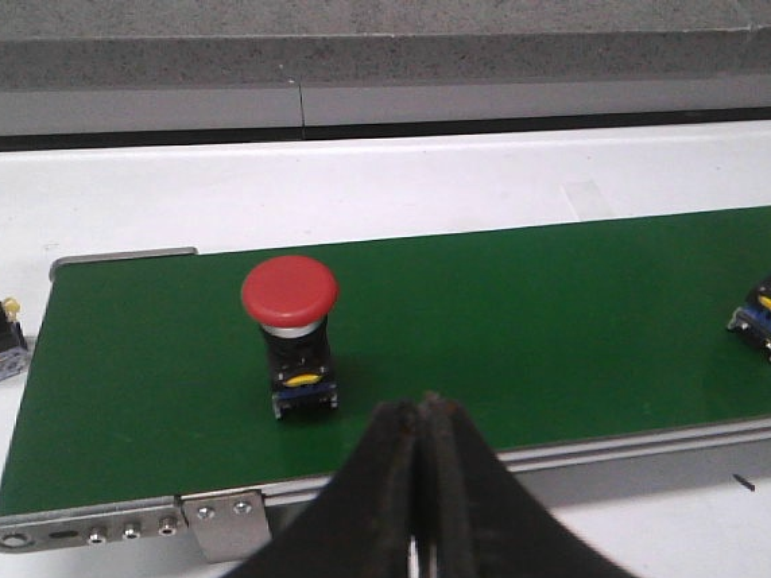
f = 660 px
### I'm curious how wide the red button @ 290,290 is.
My estimate is 3.8 cm.

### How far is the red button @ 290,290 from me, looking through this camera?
About 26.9 cm from the camera.

